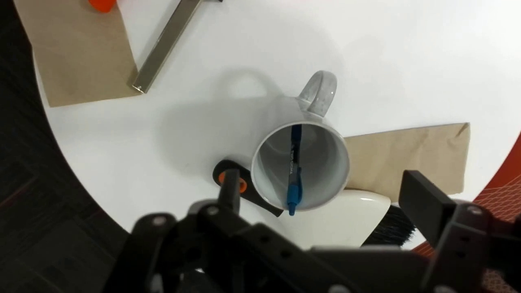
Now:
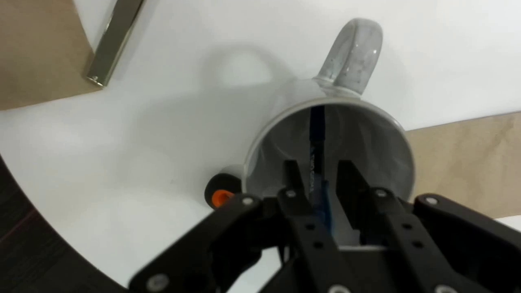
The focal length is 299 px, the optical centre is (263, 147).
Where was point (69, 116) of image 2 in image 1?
[113, 112]
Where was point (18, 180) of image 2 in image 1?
[67, 159]
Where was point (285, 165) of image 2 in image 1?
moved
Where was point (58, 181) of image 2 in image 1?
[99, 160]
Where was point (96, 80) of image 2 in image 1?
[139, 89]
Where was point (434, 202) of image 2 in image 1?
on the gripper
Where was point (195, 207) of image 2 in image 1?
[205, 184]
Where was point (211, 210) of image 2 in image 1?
[217, 187]
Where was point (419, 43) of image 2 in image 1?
[368, 75]
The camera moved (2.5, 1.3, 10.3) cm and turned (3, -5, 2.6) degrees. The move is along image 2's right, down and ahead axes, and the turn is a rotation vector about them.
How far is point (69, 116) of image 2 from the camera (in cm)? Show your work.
Match in image 1: (113, 112)
Lens distortion: small
Corrected for the turn = (113, 112) rotated by (-3, 5, -2.6) degrees = (144, 135)
Disparity in x = 144 − 69 = 75 px
Pixels from centre = 144 − 263 = -119 px
Depth = (focal length × move right − pixels from centre × move ahead) ÷ disparity = (299 × 2.5 − (-119) × 10.3) ÷ 75 = (747.5 − (-1225.7)) ÷ 75 = 1973.2 ÷ 75 = 26.3 cm
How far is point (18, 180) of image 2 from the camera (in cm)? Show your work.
Match in image 1: (67, 159)
Lens distortion: small
Corrected for the turn = (67, 159) rotated by (-3, 5, -2.6) degrees = (103, 182)
Disparity in x = 103 − 18 = 85 px
Pixels from centre = 103 − 263 = -160 px
Depth = (focal length × move right − pixels from centre × move ahead) ÷ disparity = (299 × 2.5 − (-160) × 10.3) ÷ 85 = (747.5 − (-1648)) ÷ 85 = 2395.5 ÷ 85 = 28.2 cm
